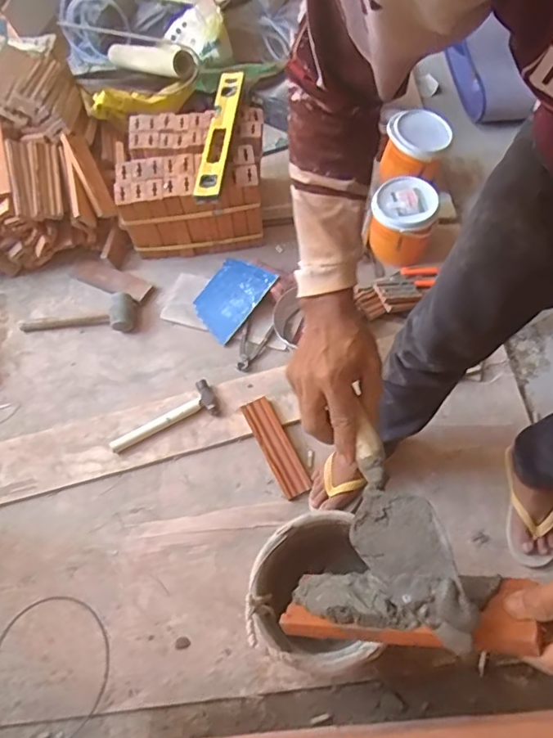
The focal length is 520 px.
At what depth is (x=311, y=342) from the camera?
1.642 feet

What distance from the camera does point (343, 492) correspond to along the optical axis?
41.92 inches

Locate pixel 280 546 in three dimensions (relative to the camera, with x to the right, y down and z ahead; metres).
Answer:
(0.008, 0.309, 0.904)

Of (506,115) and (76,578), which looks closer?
(76,578)

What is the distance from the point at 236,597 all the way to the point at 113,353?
65.3cm

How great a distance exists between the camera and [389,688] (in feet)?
3.145

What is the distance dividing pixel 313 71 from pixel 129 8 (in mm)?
1593

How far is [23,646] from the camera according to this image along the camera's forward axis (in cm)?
101.2

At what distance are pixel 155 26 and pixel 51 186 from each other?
75.3 centimetres

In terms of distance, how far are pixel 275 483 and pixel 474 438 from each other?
448 mm

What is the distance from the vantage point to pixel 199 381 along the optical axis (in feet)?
4.028

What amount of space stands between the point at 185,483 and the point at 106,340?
43.3 centimetres

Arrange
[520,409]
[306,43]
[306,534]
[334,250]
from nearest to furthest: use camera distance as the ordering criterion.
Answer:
[306,43] → [334,250] → [306,534] → [520,409]

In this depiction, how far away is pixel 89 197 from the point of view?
1351mm

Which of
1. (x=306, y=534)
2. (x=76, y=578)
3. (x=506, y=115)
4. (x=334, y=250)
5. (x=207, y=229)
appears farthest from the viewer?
(x=506, y=115)

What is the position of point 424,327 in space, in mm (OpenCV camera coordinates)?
(212, -59, 741)

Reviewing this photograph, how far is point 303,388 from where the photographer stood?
0.491 meters

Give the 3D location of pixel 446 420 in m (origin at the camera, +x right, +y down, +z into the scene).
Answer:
(0.377, 0.115, 1.151)

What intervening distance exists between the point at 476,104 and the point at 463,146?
11.4cm

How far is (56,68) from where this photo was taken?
1.472 metres

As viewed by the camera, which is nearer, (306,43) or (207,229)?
(306,43)

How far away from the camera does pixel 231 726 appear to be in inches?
37.00

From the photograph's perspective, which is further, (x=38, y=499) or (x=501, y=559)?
(x=38, y=499)
